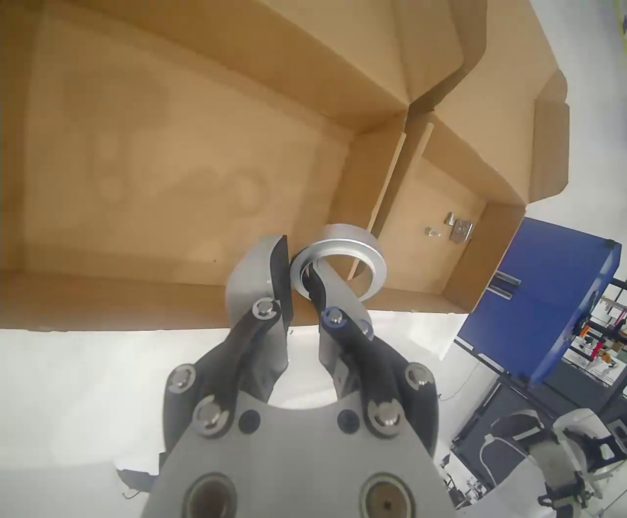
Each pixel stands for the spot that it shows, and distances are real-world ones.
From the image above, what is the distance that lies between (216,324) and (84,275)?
0.121m

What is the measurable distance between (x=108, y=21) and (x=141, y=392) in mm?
348

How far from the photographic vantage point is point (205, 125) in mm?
197

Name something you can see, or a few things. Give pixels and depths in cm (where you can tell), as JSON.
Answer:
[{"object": "blue cabinet", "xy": [547, 313], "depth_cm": 85.6}, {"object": "silver metal ring", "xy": [342, 244]}]

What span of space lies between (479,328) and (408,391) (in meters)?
1.289

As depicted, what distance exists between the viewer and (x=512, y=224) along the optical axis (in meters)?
0.396

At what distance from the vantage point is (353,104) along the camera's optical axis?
8.47 inches

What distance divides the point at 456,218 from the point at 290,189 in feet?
1.046

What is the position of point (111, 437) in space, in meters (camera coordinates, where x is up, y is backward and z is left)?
(-0.219, -0.264, 0.235)

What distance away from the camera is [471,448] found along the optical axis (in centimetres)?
392.7

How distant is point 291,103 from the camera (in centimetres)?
22.1

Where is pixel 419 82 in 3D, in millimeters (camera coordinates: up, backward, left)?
(153, -196, -101)

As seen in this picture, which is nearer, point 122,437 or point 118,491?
point 122,437

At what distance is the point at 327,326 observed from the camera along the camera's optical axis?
89 millimetres

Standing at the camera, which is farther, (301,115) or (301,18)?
(301,115)

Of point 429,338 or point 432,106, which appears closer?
point 432,106

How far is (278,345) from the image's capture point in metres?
0.094

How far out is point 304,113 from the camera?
0.755ft
